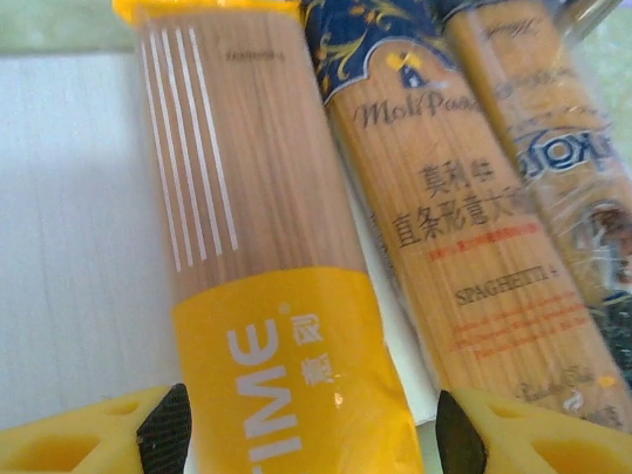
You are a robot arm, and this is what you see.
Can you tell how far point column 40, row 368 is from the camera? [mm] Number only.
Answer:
155
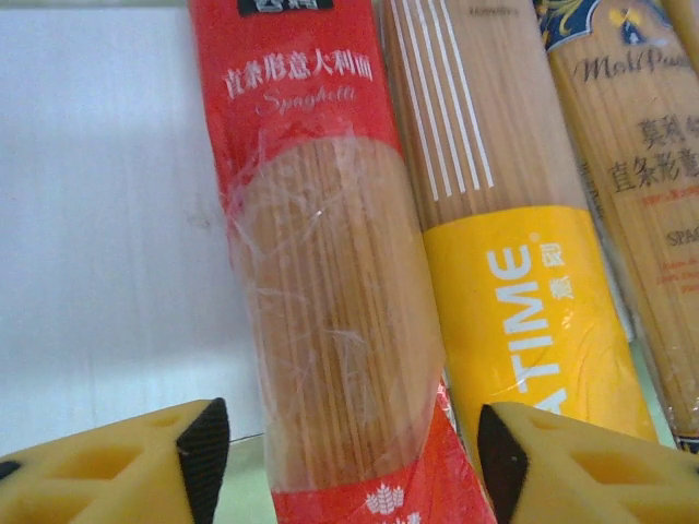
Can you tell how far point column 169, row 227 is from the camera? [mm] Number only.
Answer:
176
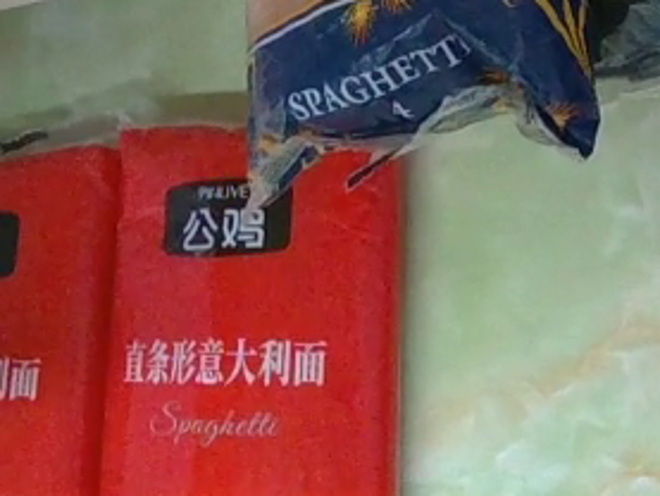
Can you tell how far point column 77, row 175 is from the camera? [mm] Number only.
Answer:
293
